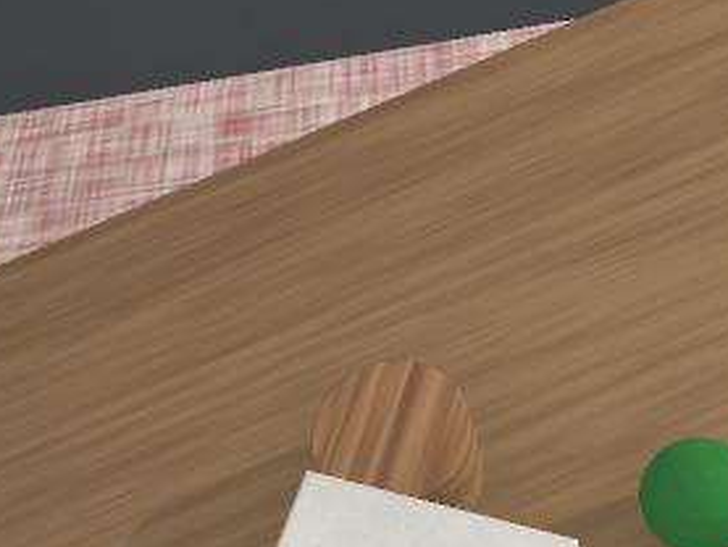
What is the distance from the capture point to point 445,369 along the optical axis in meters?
0.326

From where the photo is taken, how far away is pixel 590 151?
0.367 meters

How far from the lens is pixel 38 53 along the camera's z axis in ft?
2.737

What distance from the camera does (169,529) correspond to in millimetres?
314

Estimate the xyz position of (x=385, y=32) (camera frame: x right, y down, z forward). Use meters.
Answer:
(0.018, -0.196, 0.816)

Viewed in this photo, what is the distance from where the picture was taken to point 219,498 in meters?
0.317

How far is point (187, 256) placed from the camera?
1.248 ft

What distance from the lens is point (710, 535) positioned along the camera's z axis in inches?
9.85

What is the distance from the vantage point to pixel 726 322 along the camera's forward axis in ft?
1.029
